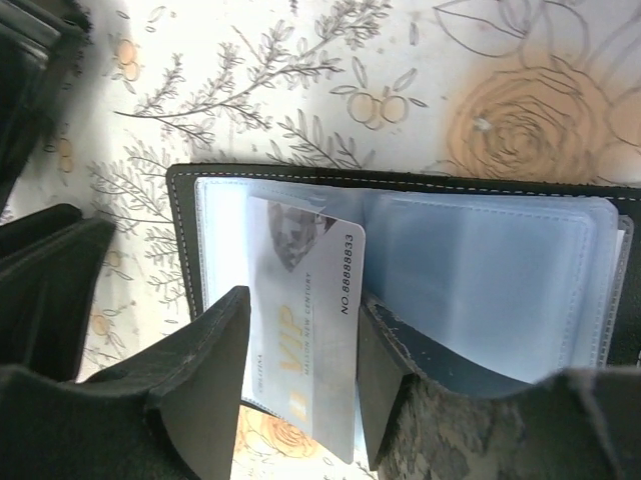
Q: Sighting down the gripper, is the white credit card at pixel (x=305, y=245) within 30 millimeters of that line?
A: yes
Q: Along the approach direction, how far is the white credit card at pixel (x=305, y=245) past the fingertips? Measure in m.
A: It's 0.007 meters.
